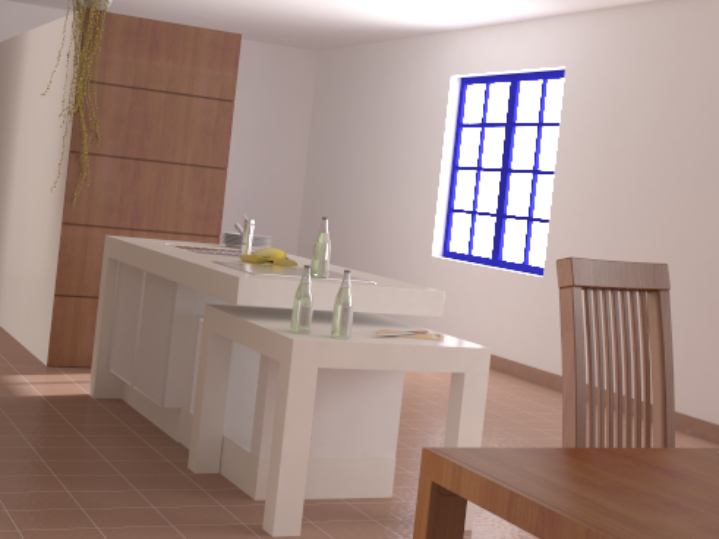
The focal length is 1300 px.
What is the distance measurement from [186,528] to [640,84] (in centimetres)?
457

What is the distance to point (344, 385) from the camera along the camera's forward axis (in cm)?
489

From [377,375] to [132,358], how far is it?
1653mm

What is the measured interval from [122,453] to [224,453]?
50cm

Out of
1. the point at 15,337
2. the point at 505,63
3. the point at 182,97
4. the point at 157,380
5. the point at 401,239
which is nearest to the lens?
the point at 157,380

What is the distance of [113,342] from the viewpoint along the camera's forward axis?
21.4 feet

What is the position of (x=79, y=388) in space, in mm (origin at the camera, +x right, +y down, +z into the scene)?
(-1408, 602, 6858)

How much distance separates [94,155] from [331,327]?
343 cm

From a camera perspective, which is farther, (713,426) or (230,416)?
(713,426)

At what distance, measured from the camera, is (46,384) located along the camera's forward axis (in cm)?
690

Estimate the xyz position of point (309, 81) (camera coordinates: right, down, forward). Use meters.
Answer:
(-0.49, -1.86, 12.91)

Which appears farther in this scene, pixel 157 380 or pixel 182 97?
pixel 182 97

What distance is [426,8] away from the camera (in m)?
9.14

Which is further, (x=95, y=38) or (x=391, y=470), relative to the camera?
(x=95, y=38)

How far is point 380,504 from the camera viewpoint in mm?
4883

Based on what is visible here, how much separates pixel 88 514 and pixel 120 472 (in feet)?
2.13

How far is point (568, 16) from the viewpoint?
8.62 meters

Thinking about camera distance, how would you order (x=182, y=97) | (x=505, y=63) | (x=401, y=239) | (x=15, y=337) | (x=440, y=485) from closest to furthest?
(x=440, y=485) → (x=182, y=97) → (x=15, y=337) → (x=505, y=63) → (x=401, y=239)

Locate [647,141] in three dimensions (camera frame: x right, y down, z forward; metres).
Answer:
(1.74, -0.77, 7.68)

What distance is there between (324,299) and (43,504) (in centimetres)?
118

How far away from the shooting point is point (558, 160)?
8617 mm

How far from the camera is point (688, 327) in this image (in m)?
7.20

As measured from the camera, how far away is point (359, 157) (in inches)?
463
